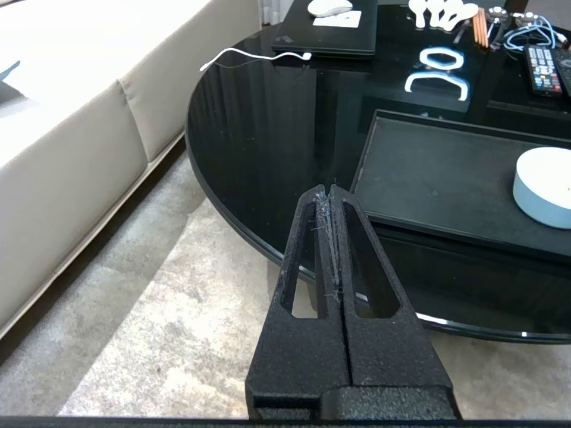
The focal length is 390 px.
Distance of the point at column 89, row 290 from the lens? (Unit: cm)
Roughly 95.8 cm from the viewpoint.
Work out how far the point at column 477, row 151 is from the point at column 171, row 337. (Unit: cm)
71.4 cm or so.
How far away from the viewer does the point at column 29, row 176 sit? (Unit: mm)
I'd say 707 mm.
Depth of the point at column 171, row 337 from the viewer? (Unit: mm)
I'd estimate 862 mm.
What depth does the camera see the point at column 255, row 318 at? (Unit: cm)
The depth is 89.1 cm.
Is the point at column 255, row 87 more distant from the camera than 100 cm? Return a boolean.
false
